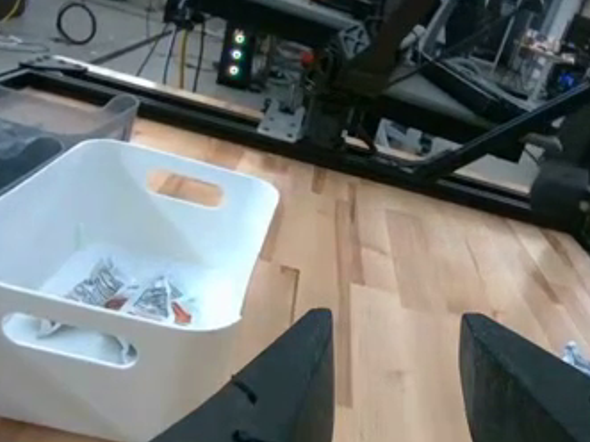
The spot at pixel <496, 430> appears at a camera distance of 8.3 cm.
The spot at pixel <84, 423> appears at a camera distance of 31.2 cm.
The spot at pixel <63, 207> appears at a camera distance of 42.1 cm.
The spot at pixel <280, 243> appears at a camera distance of 57.0 cm.
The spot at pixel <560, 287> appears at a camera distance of 62.9 cm.
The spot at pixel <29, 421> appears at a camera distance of 31.8 cm.
